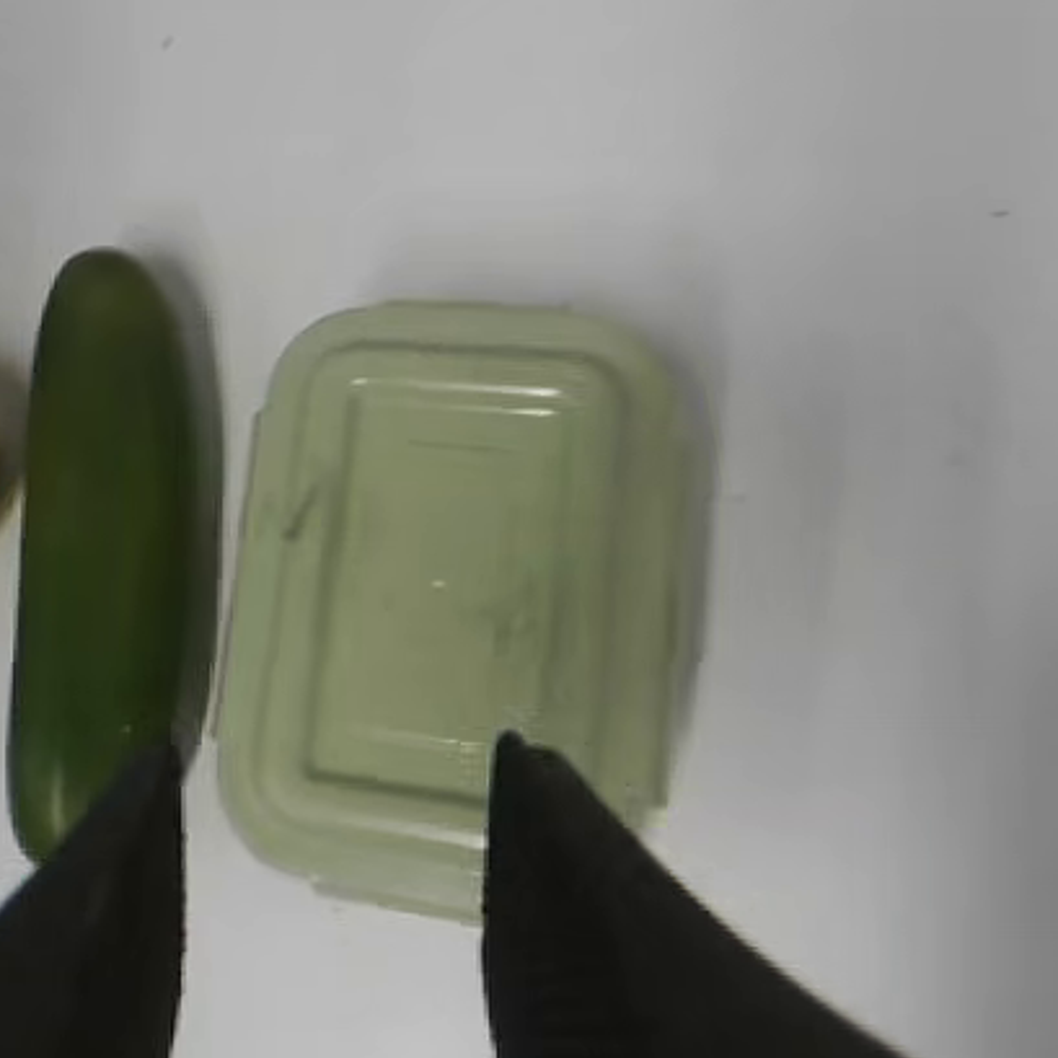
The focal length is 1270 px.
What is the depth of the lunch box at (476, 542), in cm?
30.6
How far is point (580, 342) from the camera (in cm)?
30.6
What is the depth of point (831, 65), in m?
0.361
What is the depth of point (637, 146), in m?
0.371
